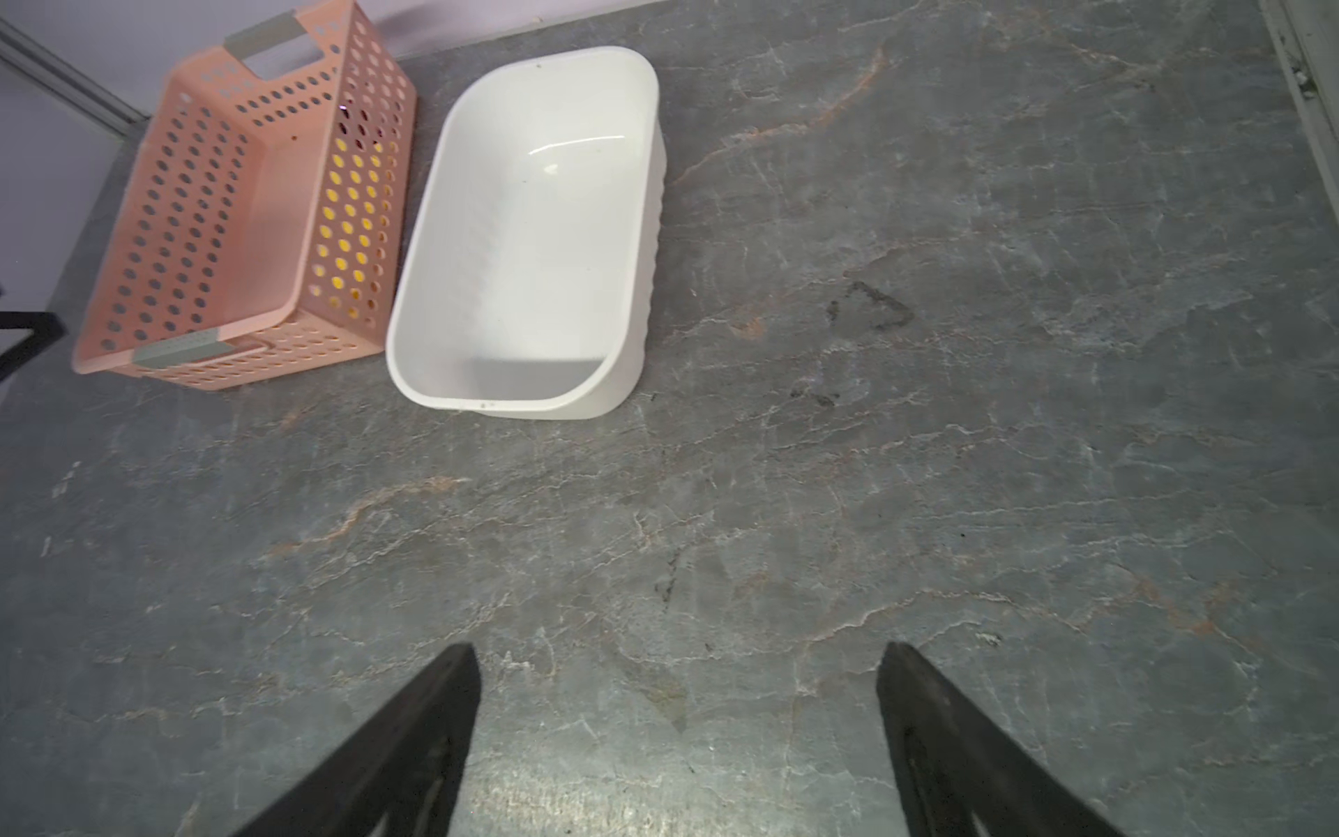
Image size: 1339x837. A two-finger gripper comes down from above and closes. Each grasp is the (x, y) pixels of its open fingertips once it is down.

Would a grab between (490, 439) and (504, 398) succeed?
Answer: Yes

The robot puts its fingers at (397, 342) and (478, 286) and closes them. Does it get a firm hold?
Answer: Yes

